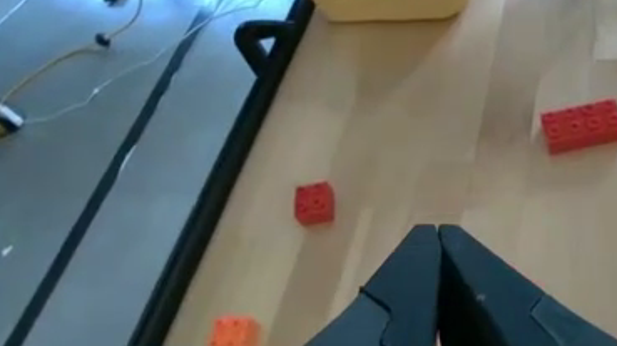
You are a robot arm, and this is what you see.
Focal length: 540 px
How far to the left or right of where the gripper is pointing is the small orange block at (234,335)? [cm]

Close to 13.4 cm left.

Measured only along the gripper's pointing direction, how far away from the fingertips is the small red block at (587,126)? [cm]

34.6 cm in the pointing direction.

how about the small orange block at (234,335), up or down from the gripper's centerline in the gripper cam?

Down in the wrist-cam view.

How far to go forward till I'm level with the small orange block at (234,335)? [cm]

26.8 cm or so.

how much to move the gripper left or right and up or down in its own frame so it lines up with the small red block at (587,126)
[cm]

Move the gripper 16.0 cm right and 7.7 cm down.

